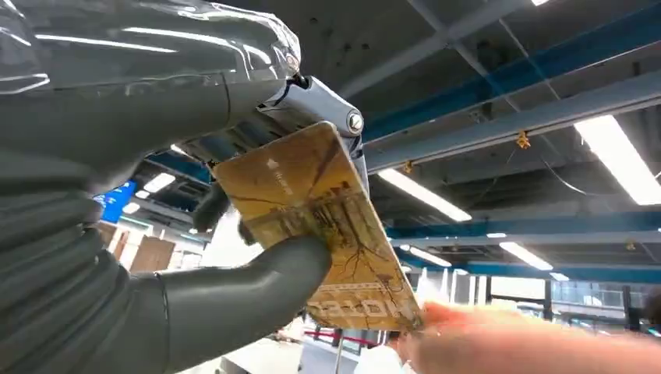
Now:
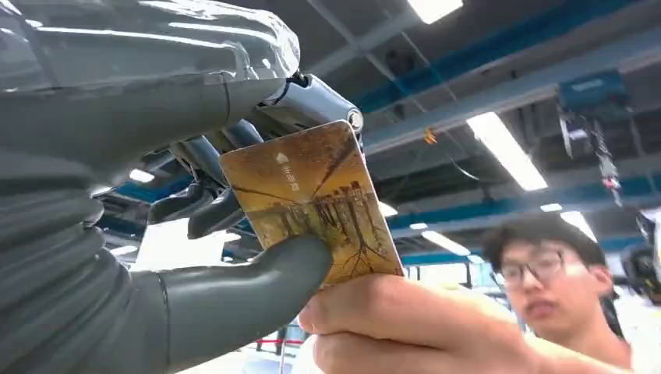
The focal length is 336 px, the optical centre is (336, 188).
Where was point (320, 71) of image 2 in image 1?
[401, 64]
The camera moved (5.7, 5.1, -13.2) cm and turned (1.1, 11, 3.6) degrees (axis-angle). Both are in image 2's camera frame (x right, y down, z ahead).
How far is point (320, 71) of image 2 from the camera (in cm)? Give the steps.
Same point in image 1: (401, 64)
Lens distortion: small
With the camera's turn undone = (401, 64) rotated by (-1.1, -11, -3.6) degrees = (328, 71)
Shift in x = 328 - 320 = 8 px, too small to triangulate
Depth ≈ 238.7 cm
